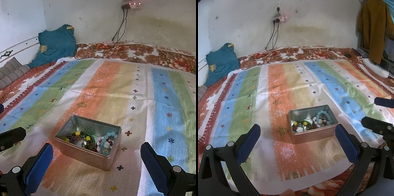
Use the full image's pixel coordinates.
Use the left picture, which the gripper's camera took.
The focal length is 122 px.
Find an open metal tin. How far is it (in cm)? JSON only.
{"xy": [115, 148], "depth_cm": 25.9}
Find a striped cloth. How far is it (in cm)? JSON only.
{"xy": [168, 106], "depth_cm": 41.5}
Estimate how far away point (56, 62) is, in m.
0.886
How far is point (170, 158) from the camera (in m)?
0.268
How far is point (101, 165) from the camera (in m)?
0.256
